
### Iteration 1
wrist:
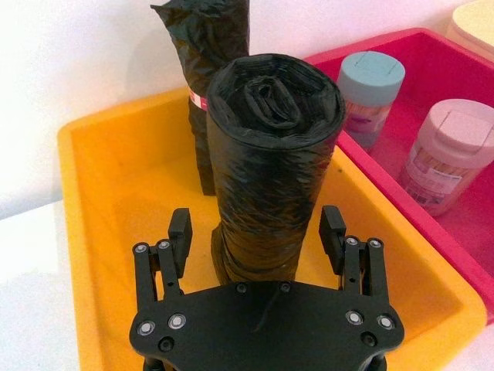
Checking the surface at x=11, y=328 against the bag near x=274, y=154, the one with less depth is the bag near x=274, y=154.

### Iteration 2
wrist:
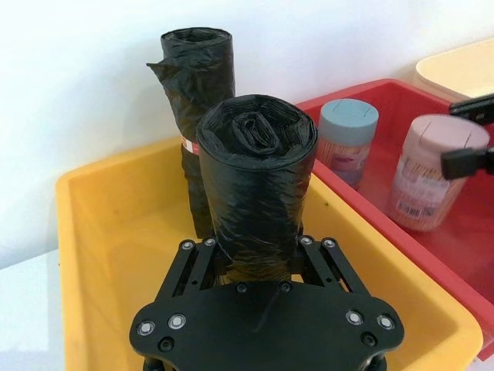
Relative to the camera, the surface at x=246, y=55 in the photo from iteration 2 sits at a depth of 264 mm.
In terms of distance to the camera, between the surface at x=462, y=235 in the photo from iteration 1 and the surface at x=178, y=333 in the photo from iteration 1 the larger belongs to the surface at x=462, y=235 in the photo from iteration 1.
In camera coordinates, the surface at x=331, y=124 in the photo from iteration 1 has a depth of 84 mm.
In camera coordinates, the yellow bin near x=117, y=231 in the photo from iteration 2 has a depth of 286 mm.
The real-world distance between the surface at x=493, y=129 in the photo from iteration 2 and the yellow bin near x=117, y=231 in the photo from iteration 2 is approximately 356 mm.
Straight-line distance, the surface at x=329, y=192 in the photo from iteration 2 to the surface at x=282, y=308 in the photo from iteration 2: 123 mm.
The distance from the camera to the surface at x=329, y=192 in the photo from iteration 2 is 214 mm.
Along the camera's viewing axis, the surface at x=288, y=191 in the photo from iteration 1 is 96 mm out.
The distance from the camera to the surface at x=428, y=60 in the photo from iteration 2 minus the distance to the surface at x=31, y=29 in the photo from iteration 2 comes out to 173 mm.
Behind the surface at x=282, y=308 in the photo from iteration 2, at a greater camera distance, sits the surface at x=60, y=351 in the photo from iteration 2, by 105 mm.
